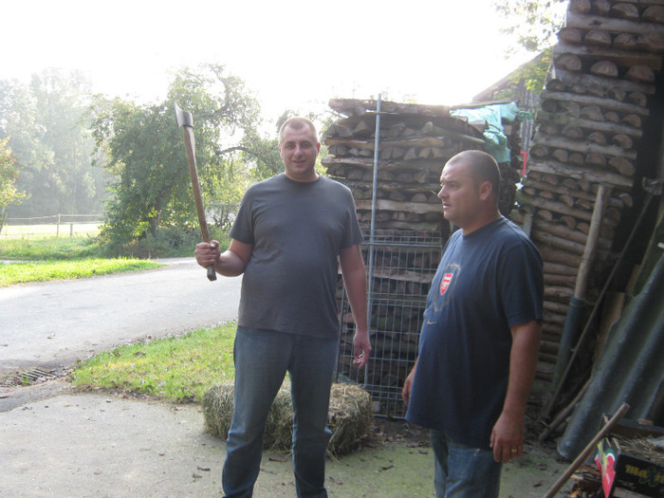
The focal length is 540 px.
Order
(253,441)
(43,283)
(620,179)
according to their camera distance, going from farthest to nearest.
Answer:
(43,283), (620,179), (253,441)

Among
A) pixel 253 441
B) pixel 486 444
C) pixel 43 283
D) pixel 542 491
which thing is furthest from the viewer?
pixel 43 283

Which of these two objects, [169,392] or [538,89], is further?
[538,89]

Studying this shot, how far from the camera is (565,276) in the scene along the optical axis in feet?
15.9

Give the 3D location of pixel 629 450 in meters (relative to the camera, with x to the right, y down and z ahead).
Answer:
(1.46, 0.99, 2.64)

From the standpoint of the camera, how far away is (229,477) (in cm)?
273

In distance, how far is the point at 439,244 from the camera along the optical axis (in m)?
4.80

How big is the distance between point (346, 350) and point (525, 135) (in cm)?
1500

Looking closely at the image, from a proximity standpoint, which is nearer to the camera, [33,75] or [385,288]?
[385,288]

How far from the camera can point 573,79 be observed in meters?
4.70

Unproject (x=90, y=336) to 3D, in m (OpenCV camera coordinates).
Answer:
(-3.54, 1.28, 7.87)

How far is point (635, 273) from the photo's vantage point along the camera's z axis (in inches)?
176

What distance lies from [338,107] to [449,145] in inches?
47.5

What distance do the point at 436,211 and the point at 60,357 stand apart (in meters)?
5.02

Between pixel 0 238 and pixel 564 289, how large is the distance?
28.8 m

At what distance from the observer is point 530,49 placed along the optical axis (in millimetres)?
15570

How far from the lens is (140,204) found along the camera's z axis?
860 inches

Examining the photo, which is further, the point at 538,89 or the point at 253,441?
the point at 538,89

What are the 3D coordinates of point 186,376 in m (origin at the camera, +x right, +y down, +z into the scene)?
(-1.57, 1.37, 5.78)

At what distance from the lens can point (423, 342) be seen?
89.8 inches

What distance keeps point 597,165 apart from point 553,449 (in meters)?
2.41

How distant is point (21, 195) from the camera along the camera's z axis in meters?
29.8

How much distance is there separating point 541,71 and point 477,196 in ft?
40.8
